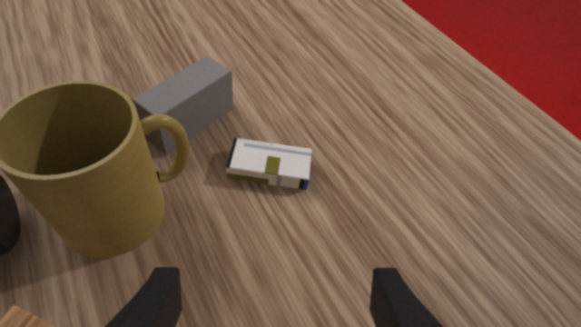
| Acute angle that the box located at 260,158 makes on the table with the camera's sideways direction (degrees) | 6 |
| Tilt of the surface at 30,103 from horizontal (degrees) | 90 |
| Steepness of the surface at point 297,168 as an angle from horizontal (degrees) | 0 |
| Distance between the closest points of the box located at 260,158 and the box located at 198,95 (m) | 0.039 |
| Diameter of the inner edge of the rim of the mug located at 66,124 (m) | 0.075 |
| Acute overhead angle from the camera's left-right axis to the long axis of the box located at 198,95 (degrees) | 51 |
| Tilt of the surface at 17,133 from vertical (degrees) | 0 |
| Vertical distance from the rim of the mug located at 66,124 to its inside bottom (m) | 0.099 |
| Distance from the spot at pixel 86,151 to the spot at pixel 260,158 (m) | 0.139 |
